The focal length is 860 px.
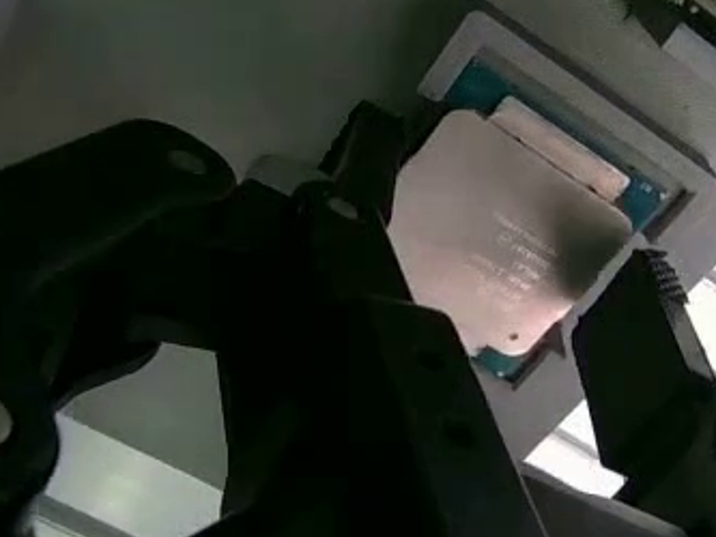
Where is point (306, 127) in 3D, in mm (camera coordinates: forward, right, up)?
(166, -10, 27)

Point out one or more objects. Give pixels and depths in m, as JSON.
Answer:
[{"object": "cpu", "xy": [499, 245], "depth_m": 0.158}]

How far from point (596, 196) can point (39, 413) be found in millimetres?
109

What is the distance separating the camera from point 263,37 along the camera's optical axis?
158mm

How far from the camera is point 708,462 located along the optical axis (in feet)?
0.344

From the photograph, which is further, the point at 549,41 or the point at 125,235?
the point at 549,41

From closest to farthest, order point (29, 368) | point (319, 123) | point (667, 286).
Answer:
point (29, 368), point (667, 286), point (319, 123)

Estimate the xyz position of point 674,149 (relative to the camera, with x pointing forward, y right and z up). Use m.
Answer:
(0.149, 0.057, 0.022)

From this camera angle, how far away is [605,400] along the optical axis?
0.138 m

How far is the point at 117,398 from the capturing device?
0.672 ft

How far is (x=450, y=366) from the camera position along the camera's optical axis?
0.292ft

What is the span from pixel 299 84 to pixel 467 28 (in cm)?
3.6

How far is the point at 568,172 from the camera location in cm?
15.1

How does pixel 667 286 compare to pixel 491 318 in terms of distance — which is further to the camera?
pixel 491 318

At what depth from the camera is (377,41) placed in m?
0.156

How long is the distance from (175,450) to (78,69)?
9.4 cm

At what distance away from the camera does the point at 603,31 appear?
0.494ft
